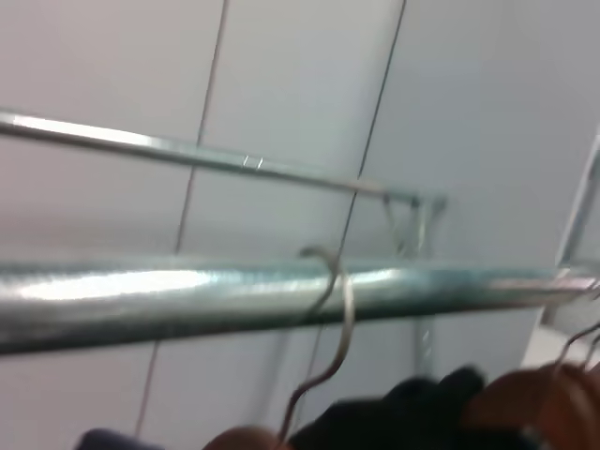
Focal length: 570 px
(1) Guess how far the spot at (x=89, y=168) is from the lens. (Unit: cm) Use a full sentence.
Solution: The spot at (x=89, y=168) has a depth from the camera of 75.5 centimetres.
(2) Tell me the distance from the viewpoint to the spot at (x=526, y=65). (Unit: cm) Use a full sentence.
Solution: The distance between the lens and the spot at (x=526, y=65) is 92.1 centimetres.
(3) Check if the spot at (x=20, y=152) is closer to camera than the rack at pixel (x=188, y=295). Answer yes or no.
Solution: No.
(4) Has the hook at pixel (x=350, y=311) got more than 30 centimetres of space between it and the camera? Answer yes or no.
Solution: No.
